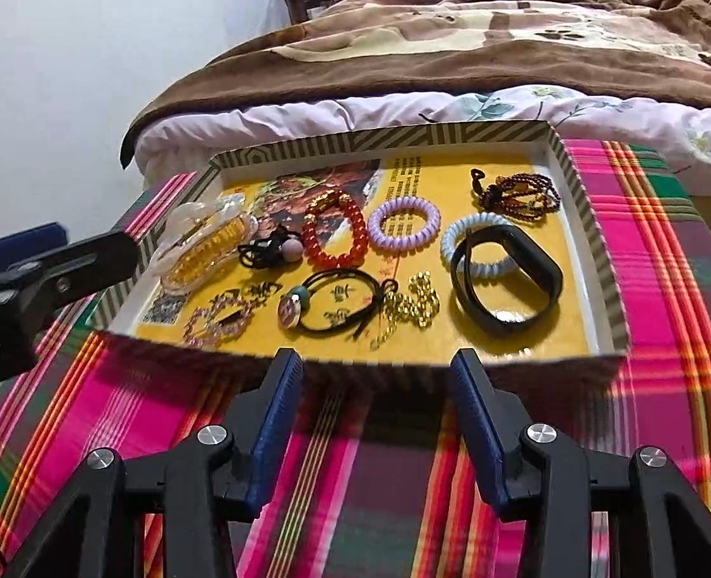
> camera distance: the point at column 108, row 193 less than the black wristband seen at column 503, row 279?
no
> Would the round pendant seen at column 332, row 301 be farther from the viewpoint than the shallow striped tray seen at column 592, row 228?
yes
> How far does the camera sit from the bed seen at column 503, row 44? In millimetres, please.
698mm
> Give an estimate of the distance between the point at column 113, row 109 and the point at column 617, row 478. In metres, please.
1.694m
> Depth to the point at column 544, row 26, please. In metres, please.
0.841m
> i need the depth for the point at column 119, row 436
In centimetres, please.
20.2cm
